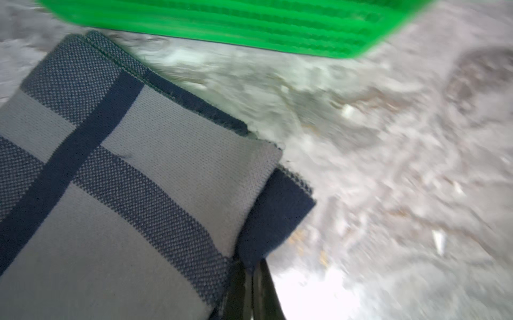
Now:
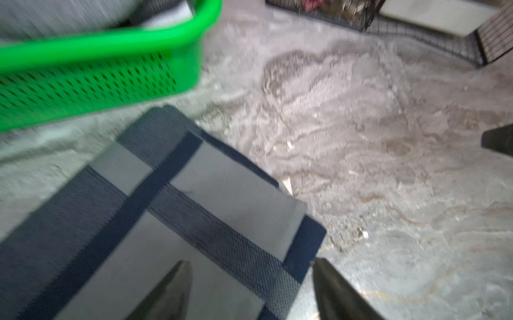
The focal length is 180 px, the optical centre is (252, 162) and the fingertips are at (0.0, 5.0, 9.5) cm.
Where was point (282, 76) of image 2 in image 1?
[479, 83]
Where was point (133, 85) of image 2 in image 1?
[299, 29]
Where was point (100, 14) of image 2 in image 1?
out of view
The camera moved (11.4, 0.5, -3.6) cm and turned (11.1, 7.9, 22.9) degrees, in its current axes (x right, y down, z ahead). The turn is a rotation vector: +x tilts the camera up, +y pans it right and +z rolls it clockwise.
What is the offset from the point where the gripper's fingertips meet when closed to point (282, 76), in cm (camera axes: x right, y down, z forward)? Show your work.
In image 1: (479, 83)
Lens distortion: small
With the camera's turn undone = (479, 83) rotated by (-11.1, -7.9, -22.9) degrees = (378, 69)
Disparity in x = 378 − 282 = 96 px
Pixels from centre = 378 − 252 = 126 px
Depth = (focal length × move right − pixels from centre × move ahead) ÷ disparity = (180 × 11.4 − 126 × (-3.6)) ÷ 96 = (2052 − (-453.6)) ÷ 96 = 2505.6 ÷ 96 = 26.1 cm
Right of the camera ≈ 4.4 cm
Down from the camera ≈ -11.8 cm
Offset = (right, down, depth) − fingertips = (4.4, -11.8, 26.1) − (0.0, 5.0, 9.5) = (4.4, -16.8, 16.6) cm
Between the fingers? no
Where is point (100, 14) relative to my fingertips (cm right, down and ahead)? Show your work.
In image 1: out of view, so can't triangulate
Estimated depth ≈ 13.2 cm
Right of the camera ≈ -11.2 cm
Down from the camera ≈ -10.3 cm
Offset = (right, down, depth) − fingertips = (-11.2, -10.3, 13.2) − (0.0, 5.0, 9.5) = (-11.2, -15.3, 3.7) cm
Between the fingers? no
